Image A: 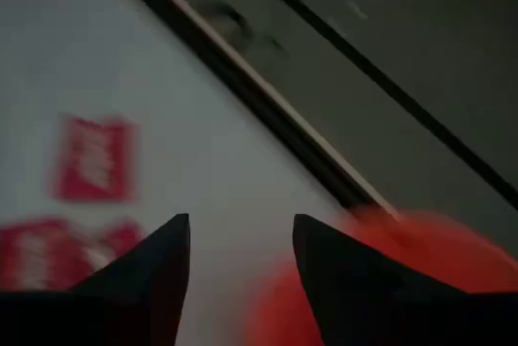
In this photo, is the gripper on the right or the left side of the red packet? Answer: right
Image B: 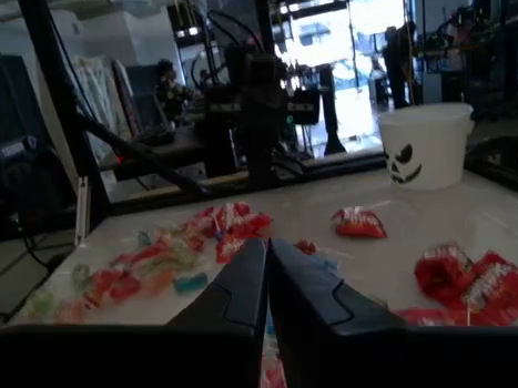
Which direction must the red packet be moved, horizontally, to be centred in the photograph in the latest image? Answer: left
